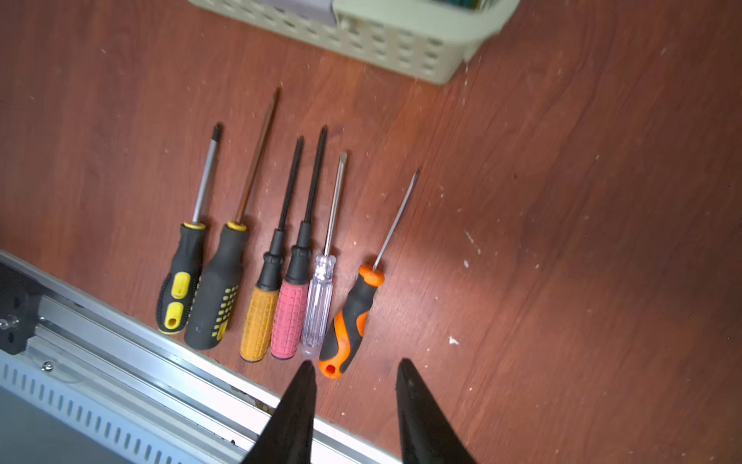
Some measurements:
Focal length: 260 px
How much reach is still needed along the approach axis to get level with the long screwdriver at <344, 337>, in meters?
0.069m
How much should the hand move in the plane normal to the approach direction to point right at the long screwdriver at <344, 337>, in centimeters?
1.4cm left, 5.6cm down
